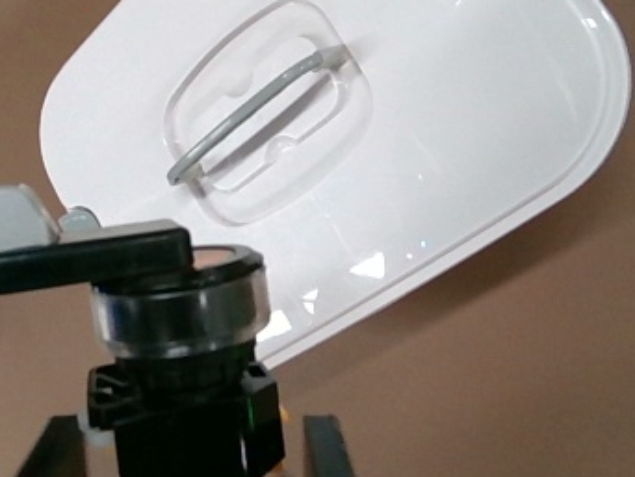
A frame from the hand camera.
The picture puts the orange switch at pixel [197, 418] at a depth of 148mm.
The straight-line distance between the orange switch at pixel [197, 418] and pixel [225, 362] is 13mm.
Pixel [225, 362] sits 153mm from the camera.
Between pixel [49, 108] and pixel [227, 336], the object deeper in the scene is pixel [49, 108].
The estimated depth of pixel [90, 427] from the camera is 163mm.
The range from the camera to pixel [188, 147] is 420mm.
Along the camera's viewing axis, pixel [565, 145] is 324mm out.
Pixel [357, 448] lies at a distance from pixel [90, 427] of about 425mm.
